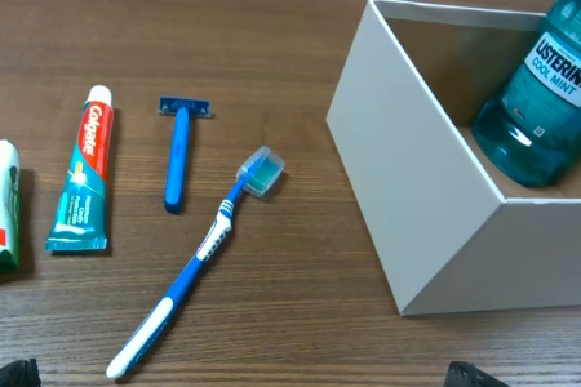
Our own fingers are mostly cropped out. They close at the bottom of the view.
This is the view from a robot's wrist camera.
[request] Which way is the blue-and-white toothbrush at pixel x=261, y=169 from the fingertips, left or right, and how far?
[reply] 0.5 inches to the right
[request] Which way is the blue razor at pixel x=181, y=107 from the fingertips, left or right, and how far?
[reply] 1.9 inches to the left
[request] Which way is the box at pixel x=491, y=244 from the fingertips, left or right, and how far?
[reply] 4.6 inches to the right
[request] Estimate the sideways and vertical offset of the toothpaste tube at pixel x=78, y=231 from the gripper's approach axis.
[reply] 3.8 inches to the left / 1.4 inches down
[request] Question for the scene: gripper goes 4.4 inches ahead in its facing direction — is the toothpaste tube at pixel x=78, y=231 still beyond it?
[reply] Yes
